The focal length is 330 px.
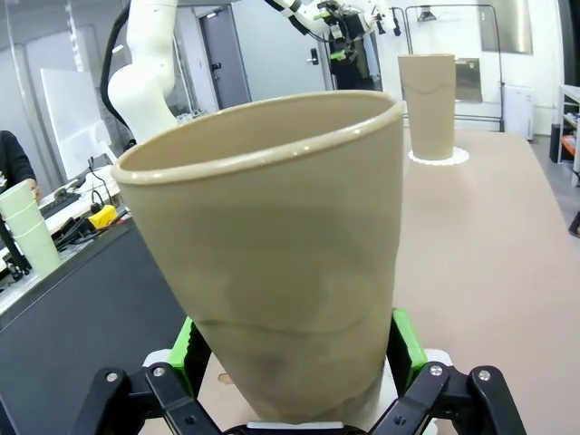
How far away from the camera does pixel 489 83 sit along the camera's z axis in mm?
2911

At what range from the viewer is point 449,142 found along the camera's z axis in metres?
0.443

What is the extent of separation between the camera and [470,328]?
7.49 inches

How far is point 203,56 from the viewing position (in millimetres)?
4281

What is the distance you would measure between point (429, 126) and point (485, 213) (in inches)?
7.04

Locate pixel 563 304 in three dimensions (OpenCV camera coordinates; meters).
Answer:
(0.199, 0.058, 0.181)

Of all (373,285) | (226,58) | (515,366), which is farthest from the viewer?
(226,58)

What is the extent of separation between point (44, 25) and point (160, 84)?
8.304ft

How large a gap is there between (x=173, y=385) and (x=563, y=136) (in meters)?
3.194

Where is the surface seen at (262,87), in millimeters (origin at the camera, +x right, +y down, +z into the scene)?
(-426, -1817, 4044)

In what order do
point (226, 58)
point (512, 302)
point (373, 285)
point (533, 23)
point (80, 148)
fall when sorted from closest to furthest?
point (373, 285) < point (512, 302) < point (80, 148) < point (533, 23) < point (226, 58)

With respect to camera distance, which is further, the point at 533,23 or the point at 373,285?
the point at 533,23

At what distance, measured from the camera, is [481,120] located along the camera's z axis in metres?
3.180

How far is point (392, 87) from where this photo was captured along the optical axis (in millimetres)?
3467

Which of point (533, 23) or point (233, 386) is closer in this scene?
point (233, 386)

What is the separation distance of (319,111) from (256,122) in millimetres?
24

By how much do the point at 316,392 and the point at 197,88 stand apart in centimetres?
464.0

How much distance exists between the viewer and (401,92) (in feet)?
11.345

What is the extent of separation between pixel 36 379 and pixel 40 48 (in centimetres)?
294.0

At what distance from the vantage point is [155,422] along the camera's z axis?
167mm

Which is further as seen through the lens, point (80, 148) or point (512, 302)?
point (80, 148)

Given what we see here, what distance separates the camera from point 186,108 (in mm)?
3368

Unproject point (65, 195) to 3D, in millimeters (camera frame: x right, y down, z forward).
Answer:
(-857, -115, 1020)
